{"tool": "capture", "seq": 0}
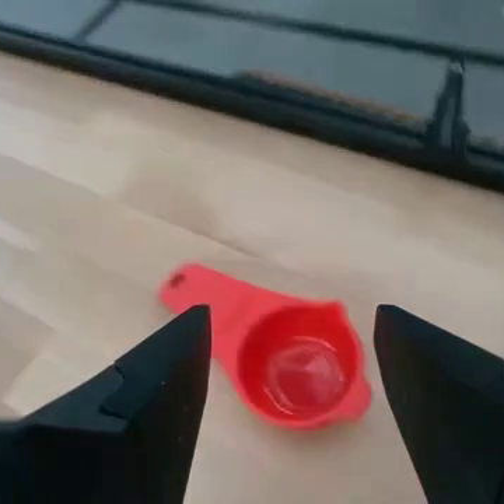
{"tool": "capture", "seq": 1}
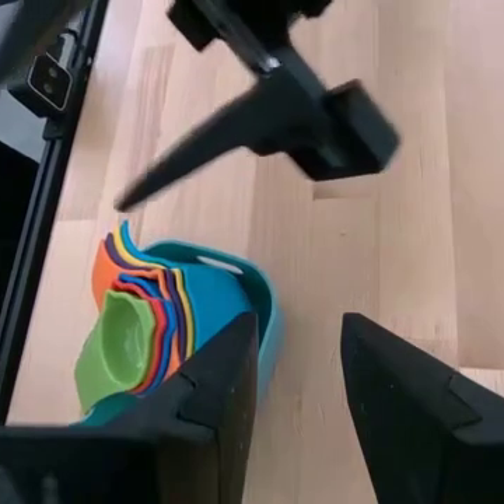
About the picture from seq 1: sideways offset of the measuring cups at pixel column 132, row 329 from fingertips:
Left: 84 mm.
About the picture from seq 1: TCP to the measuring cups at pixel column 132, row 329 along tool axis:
138 mm.
